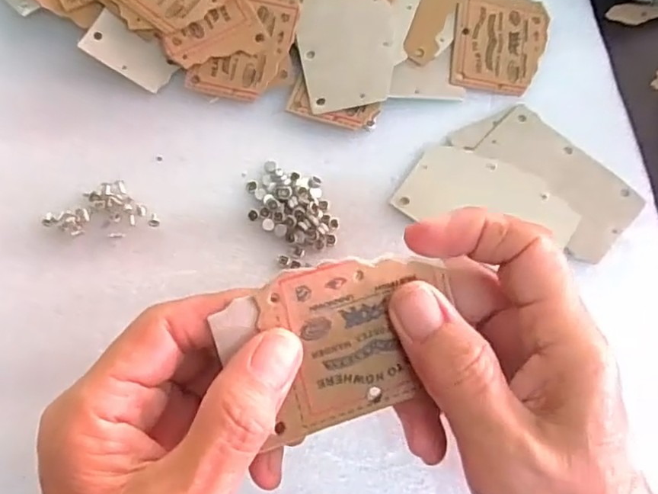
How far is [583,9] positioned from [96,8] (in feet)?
0.952

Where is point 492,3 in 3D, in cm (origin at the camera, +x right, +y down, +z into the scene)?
(9.7, -14.6, 36.4)

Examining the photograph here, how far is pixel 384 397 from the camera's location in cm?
20.4

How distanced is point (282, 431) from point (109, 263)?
15.0 centimetres

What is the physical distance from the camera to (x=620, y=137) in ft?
1.118

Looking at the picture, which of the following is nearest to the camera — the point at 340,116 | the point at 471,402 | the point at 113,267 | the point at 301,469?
the point at 471,402

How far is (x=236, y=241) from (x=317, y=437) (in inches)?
4.20

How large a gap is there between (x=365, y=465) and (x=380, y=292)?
109mm

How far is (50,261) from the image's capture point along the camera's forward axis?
28.9 cm

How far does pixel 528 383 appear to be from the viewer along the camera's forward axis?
19.3 cm

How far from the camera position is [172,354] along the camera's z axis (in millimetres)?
181

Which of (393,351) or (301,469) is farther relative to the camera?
(301,469)

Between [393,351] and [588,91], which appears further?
[588,91]

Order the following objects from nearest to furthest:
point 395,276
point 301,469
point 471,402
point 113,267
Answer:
point 471,402 < point 395,276 < point 301,469 < point 113,267

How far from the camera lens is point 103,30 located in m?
0.327

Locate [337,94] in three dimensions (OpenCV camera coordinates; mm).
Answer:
(4, -85, 329)

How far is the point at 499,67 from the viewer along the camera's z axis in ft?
1.150

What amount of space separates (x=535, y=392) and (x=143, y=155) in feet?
0.761

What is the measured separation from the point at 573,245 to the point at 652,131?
0.330 feet

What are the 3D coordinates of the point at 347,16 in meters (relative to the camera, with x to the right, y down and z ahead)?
(0.010, -0.132, 0.341)

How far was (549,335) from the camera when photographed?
0.191 meters

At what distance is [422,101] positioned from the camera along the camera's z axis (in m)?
0.336
